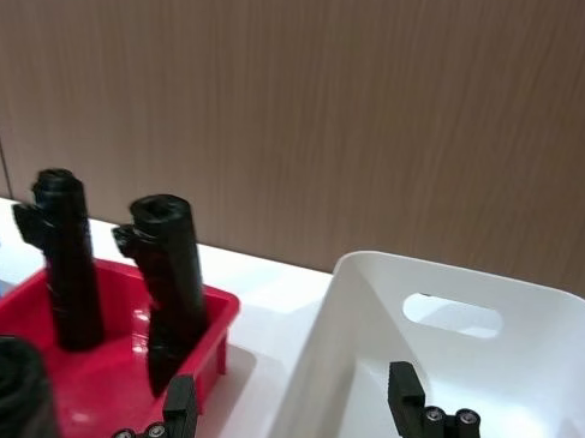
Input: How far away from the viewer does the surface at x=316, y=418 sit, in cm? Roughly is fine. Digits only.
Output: 35
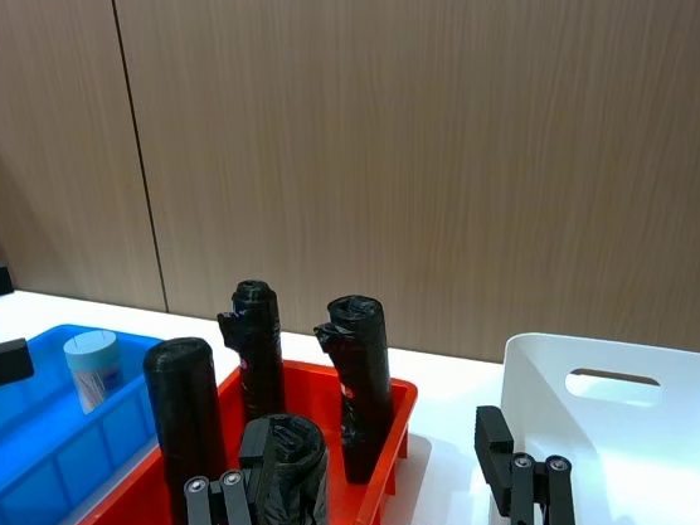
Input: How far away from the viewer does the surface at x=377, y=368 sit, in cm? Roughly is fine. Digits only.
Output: 39
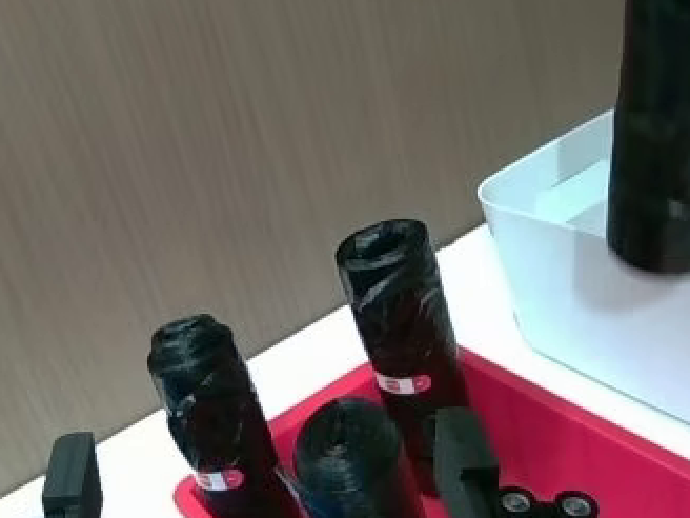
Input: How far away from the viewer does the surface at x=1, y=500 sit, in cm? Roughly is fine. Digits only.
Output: 56
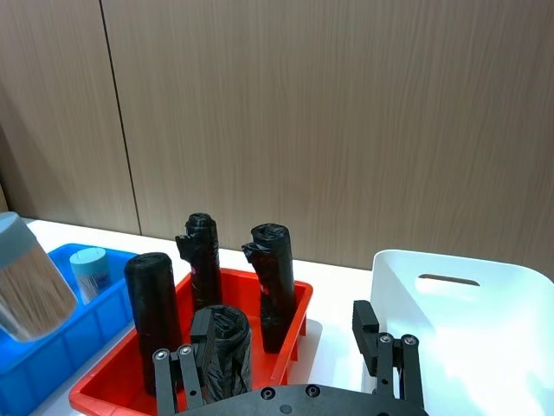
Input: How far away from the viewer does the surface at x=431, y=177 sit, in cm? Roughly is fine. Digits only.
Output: 53
